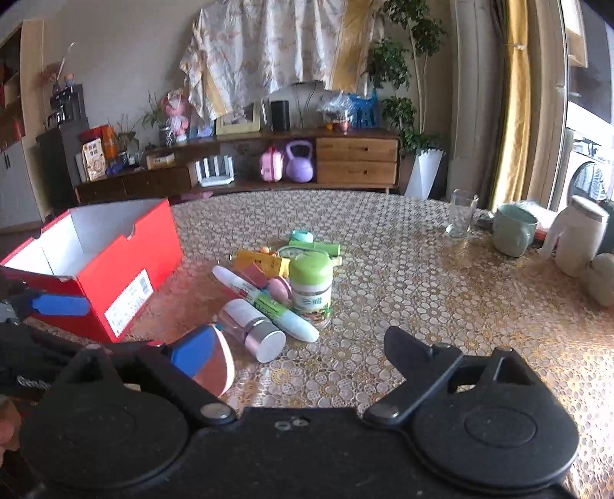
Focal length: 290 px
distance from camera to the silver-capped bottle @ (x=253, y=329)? Maybe 25.3 cm.
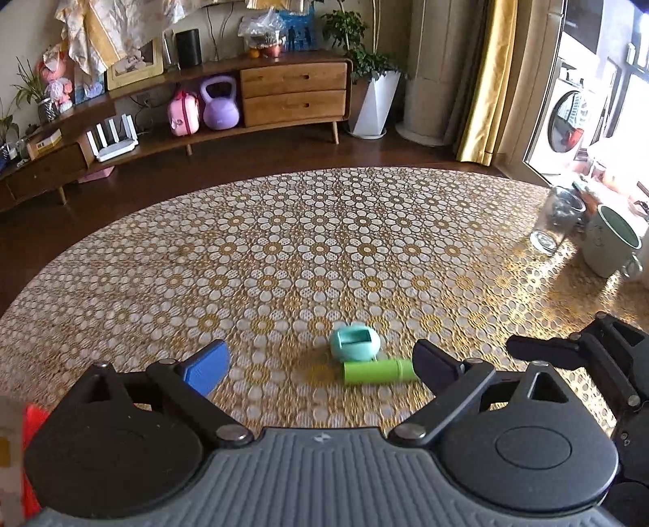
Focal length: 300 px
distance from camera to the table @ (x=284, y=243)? Maybe 31.4 cm.
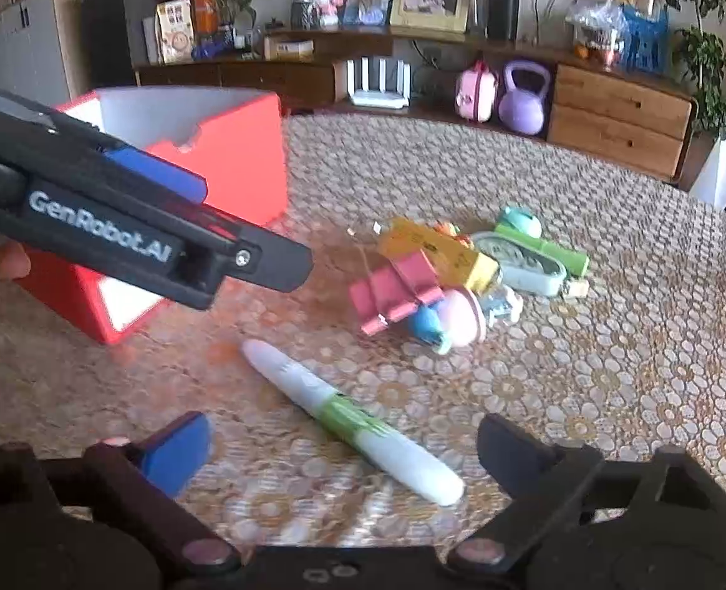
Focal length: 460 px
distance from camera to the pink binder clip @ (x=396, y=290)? Maybe 26.1 cm.
